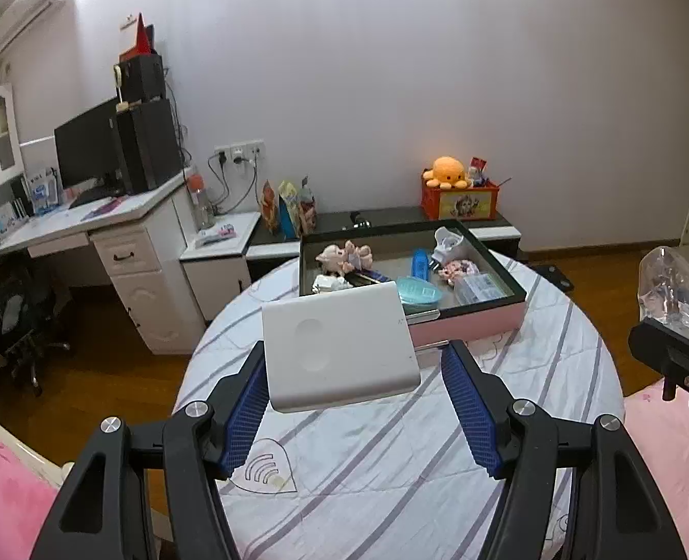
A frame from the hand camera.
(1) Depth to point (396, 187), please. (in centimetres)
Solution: Approx. 147.2 cm.
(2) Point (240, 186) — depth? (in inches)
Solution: Approx. 56.0 in.
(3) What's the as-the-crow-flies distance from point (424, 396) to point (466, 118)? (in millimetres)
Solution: Approx. 1399 mm.
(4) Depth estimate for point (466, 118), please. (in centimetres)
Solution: Approx. 127.8 cm.
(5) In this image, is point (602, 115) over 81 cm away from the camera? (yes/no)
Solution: Yes.
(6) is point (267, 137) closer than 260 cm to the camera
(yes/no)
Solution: Yes.
